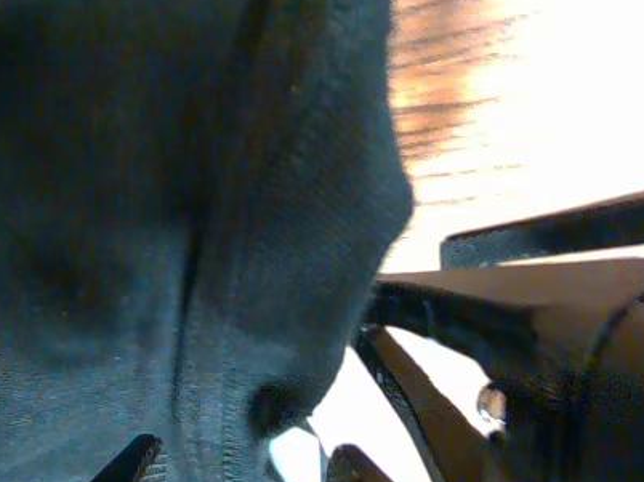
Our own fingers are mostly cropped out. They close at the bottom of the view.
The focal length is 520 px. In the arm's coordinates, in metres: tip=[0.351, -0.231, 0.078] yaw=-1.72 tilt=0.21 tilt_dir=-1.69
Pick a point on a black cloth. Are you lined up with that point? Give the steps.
Black cloth: at (76, 197)
Spot straight below the gripper: (195, 274)
Offset right in the picture ≈ -0.034 m
Offset up in the picture ≈ 0.026 m
Picture right, in the arm's axes = (cos(yaw), sin(yaw)) = (cos(-1.72), sin(-1.72)) = (-0.149, -0.989)
Picture up, in the arm's axes = (-sin(yaw), cos(yaw)) = (0.989, -0.149)
Move = offset right * picture right + offset up * picture up = -0.034 * (-0.149, -0.989) + 0.026 * (0.989, -0.149) = (0.031, 0.030) m
Goal = tip + move = (0.351, -0.231) + (0.031, 0.030) = (0.382, -0.201) m
Distance to move = sqrt(0.031^2 + 0.030^2) = 0.043 m
Lined up (within 0.02 m)? 0.043 >= 0.02, so no
